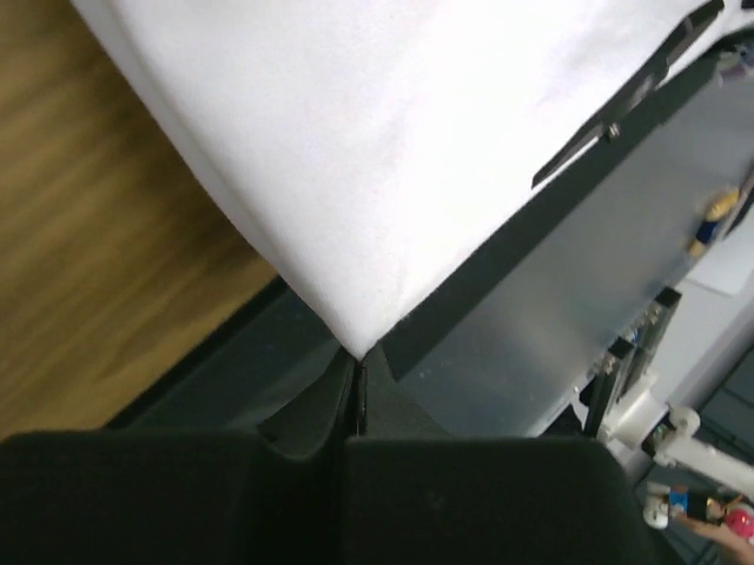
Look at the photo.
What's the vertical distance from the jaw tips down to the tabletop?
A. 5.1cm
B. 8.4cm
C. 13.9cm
A

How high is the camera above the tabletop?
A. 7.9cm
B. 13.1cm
B

